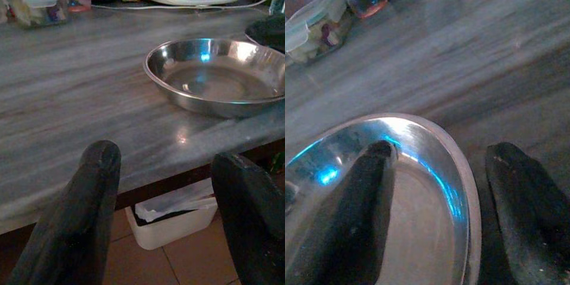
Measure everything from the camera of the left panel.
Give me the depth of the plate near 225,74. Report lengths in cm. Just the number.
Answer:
26
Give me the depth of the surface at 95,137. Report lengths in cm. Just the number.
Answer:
19
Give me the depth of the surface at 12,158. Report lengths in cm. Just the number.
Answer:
18
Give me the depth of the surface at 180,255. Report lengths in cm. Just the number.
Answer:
80
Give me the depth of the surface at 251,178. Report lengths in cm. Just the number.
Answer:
7
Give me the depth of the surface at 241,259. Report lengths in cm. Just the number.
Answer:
7
